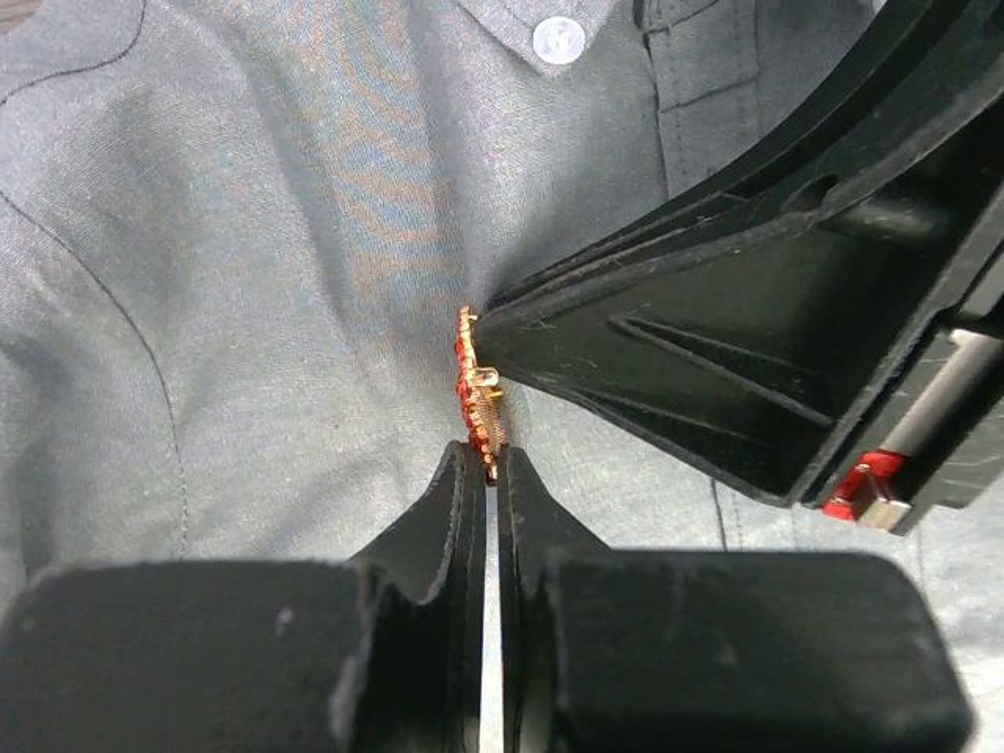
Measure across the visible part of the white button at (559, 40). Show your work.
True span ≈ 1.2 cm
Opposite edges: (534, 40), (584, 40)
Span in pixels = 584 − 534 = 50 px
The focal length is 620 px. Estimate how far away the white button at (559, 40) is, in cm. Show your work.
Depth = focal length × true span / span in pixels = 620 × 1.2 / 50 = 14.9 cm
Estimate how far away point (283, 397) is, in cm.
17.7
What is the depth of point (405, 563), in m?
0.076
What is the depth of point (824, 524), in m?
0.203
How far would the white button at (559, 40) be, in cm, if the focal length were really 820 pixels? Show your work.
Depth = focal length × true span / span in pixels = 820 × 1.2 / 50 = 19.7 cm
